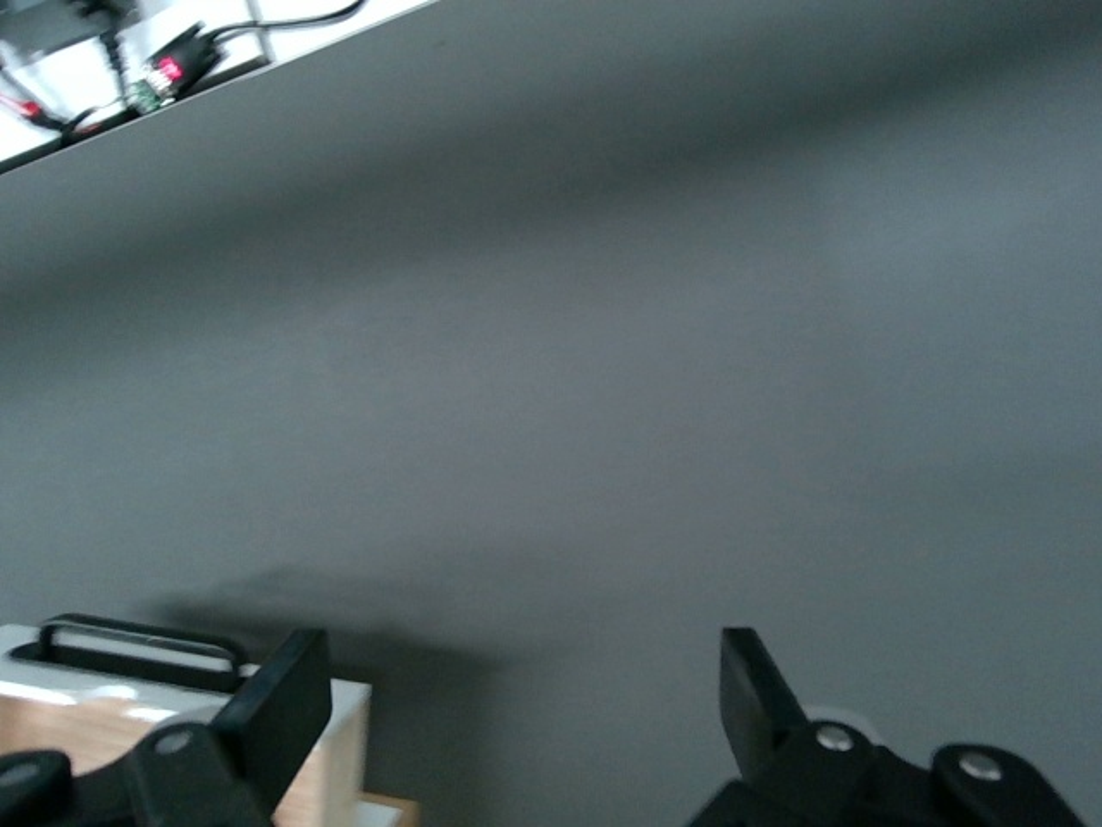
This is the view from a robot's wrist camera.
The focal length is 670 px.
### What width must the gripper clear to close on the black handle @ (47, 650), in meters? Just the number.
0.039

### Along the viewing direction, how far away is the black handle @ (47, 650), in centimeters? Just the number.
49.7

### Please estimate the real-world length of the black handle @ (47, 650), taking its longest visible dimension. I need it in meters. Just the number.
0.160

